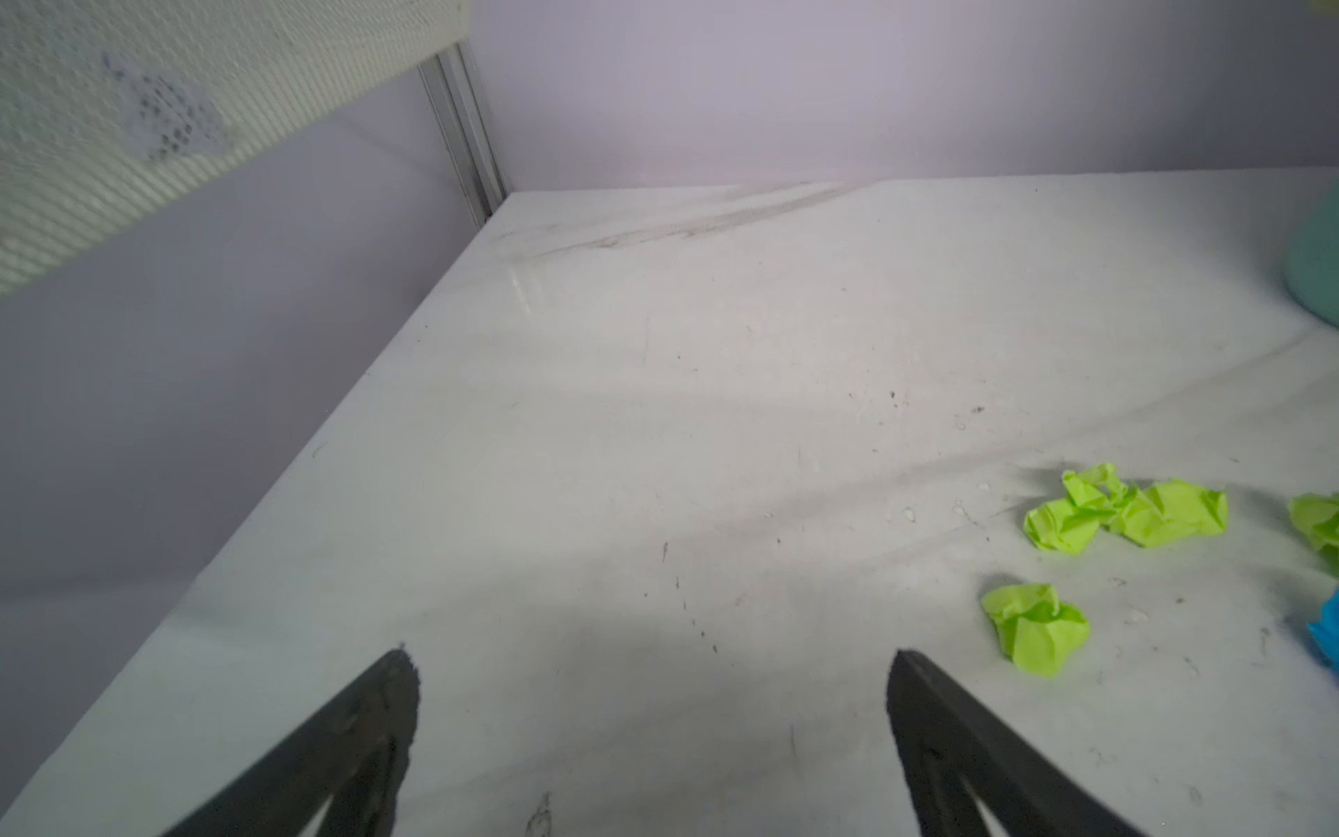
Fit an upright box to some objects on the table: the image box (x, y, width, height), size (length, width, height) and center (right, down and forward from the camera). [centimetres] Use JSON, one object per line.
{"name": "crumpled green paper", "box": [981, 584, 109, 92], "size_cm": [2.4, 1.7, 2.2], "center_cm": [11.0, 6.0, 14.7]}

